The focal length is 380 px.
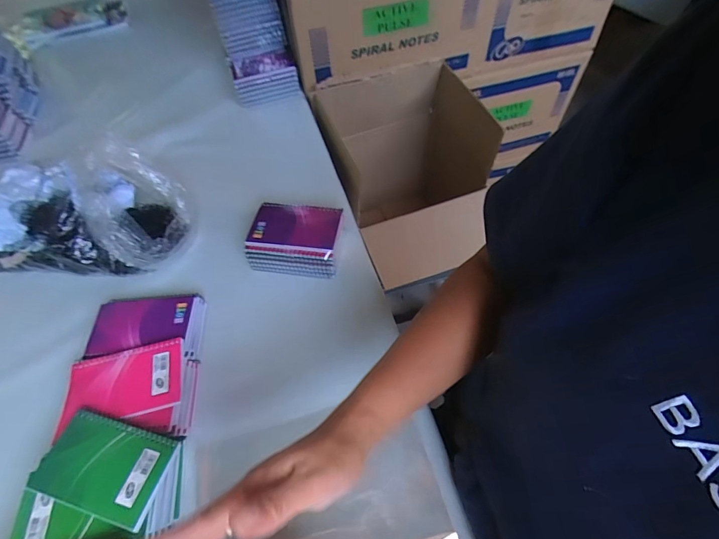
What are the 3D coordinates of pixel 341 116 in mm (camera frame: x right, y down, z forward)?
(-42, -348, 871)

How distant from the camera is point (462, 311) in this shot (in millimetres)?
320

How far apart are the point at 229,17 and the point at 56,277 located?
61.1 cm

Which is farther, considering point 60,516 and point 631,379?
point 60,516

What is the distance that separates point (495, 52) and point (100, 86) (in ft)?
3.035

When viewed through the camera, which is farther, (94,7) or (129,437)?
(94,7)

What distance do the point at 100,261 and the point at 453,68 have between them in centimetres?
80.1

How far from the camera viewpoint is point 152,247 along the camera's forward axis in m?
0.552

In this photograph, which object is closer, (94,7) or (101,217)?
(101,217)

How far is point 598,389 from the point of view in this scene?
20.7 cm

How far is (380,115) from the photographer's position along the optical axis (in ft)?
2.971

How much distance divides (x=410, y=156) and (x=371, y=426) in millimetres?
908

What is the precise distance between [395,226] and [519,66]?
1.762 feet

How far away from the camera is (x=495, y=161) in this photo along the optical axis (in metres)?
1.158

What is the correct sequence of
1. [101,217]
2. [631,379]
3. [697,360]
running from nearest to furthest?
1. [697,360]
2. [631,379]
3. [101,217]

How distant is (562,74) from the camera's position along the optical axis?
984 mm

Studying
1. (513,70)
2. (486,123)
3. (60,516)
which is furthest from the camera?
(486,123)

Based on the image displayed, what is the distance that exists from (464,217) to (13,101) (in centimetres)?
96.2

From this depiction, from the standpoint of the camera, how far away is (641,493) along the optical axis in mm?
188

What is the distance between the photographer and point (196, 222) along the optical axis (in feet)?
2.043

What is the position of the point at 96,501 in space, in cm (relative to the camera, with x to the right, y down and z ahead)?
(-25.5, 22.5, 37.2)

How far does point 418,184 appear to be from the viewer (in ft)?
3.820

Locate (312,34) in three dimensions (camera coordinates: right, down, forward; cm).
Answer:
(-9.0, -45.3, 74.1)
